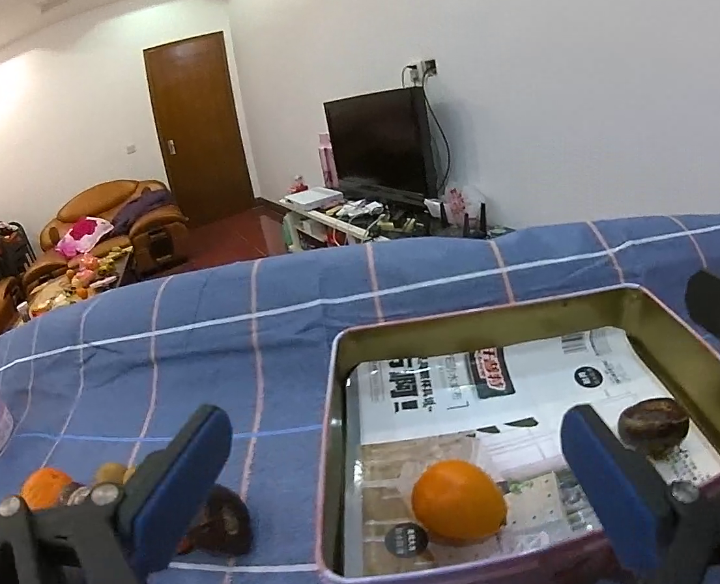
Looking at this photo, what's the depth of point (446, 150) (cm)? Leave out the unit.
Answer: 153
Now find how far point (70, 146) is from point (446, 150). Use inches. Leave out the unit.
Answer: 148
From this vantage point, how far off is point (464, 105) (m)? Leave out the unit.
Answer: 1.35
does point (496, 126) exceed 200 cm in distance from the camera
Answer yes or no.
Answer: no
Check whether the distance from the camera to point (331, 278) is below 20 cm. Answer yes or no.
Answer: no
